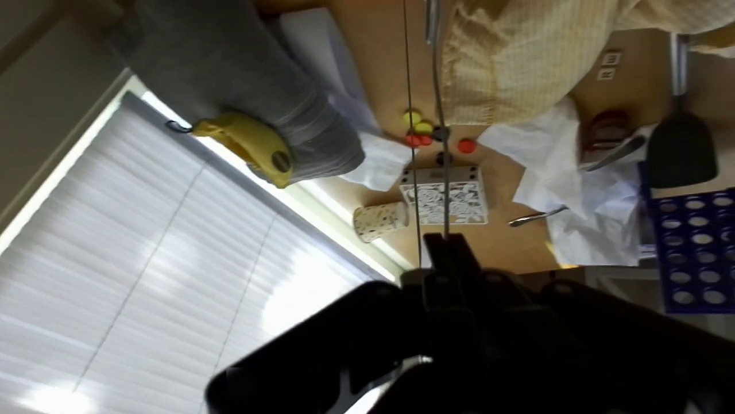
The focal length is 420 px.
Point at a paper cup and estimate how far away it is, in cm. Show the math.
Pixel: (381, 219)
Edge pixels: (354, 226), (408, 218)
Apparent span = sqrt((408 - 354)^2 + (226 - 218)^2) = 55 px
Real span ≈ 12.2 cm
Depth = focal length * real span / apparent span = 420 * 12.2 / 55 = 93.2 cm
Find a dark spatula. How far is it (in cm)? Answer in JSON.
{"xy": [682, 157], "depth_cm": 63.3}
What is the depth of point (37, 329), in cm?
58.7
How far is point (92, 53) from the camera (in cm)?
68.4
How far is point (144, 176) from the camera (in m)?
0.734
